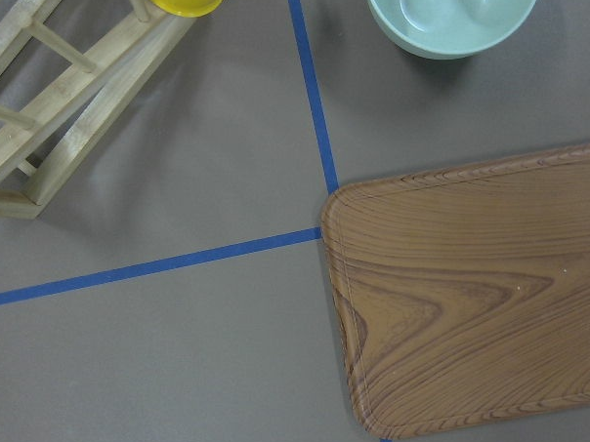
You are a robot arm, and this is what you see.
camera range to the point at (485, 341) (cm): 38
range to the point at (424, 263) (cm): 38
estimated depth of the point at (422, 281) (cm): 38
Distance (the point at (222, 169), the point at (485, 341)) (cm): 27
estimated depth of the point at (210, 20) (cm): 40
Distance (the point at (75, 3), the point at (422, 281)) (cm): 39
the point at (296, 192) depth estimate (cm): 39
